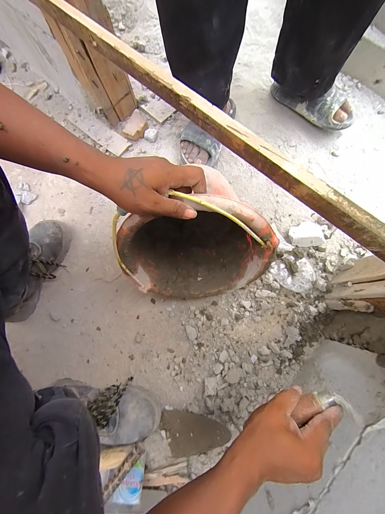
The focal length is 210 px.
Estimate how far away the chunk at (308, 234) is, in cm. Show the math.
Endpoints: (288, 234), (323, 234)
True size ~ 9.4 cm
Apparent size = 323 - 288 = 35 px
Distance = focal length * true size / apparent size = 210 * 9.4 / 35 = 56.4 cm
